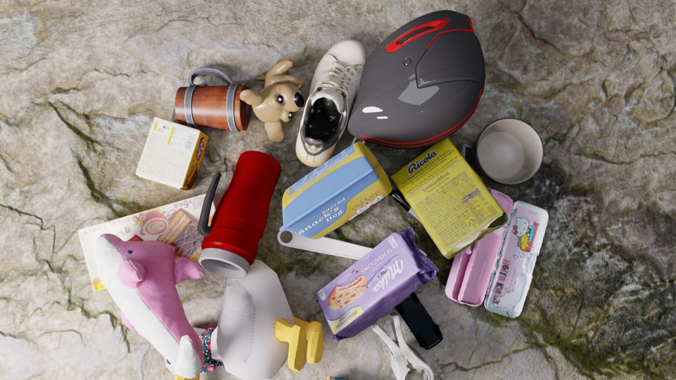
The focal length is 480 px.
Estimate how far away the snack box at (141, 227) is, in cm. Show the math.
Edge pixels: (77, 232), (205, 195)
Real size across the view ~ 22.7 cm
Size in the image = sqrt((205 - 77)**2 + (232 - 195)**2) = 133 px
Distance from the camera = focal length * real size / size in the image = 480 * 22.7 / 133 = 81.9 cm
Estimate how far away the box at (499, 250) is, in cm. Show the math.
Edge pixels: (505, 194), (472, 306)
Real size across the view ~ 20.3 cm
Size in the image = sqrt((505 - 472)**2 + (306 - 194)**2) = 117 px
Distance from the camera = focal length * real size / size in the image = 480 * 20.3 / 117 = 83.3 cm
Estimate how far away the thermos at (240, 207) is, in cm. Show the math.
Edge pixels: (252, 151), (217, 274)
Real size across the view ~ 20.7 cm
Size in the image = sqrt((252 - 217)**2 + (274 - 151)**2) = 128 px
Distance from the camera = focal length * real size / size in the image = 480 * 20.7 / 128 = 77.6 cm
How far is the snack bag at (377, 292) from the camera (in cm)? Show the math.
Edge pixels: (328, 323), (422, 251)
Real size across the view ~ 19.5 cm
Size in the image = sqrt((422 - 328)**2 + (323 - 251)**2) = 118 px
Distance from the camera = focal length * real size / size in the image = 480 * 19.5 / 118 = 79.3 cm
